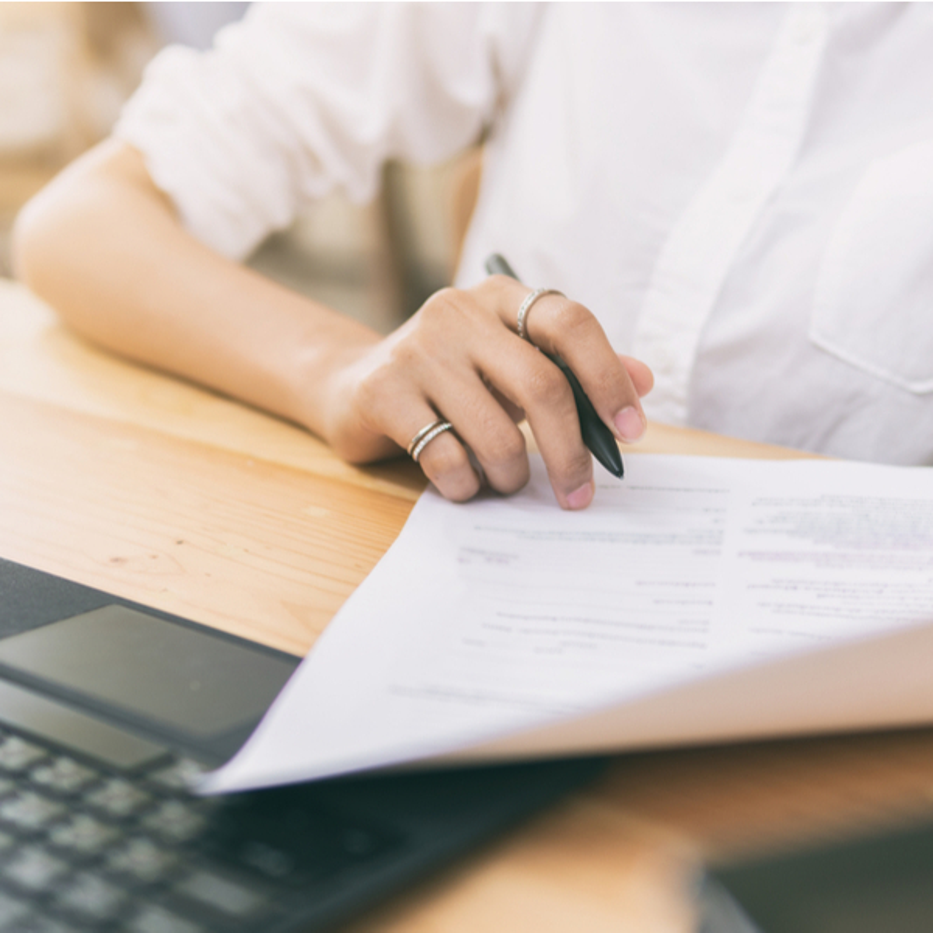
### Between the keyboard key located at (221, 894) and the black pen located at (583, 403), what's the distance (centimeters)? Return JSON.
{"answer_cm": 25.6}

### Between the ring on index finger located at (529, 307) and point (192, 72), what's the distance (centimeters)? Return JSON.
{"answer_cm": 28.9}

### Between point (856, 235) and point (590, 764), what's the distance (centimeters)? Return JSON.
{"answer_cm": 33.1}

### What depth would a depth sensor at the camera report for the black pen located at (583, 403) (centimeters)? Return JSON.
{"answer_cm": 55.1}

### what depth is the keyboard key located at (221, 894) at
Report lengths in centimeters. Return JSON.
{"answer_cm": 36.2}

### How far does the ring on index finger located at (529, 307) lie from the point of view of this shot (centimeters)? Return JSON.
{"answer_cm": 56.8}

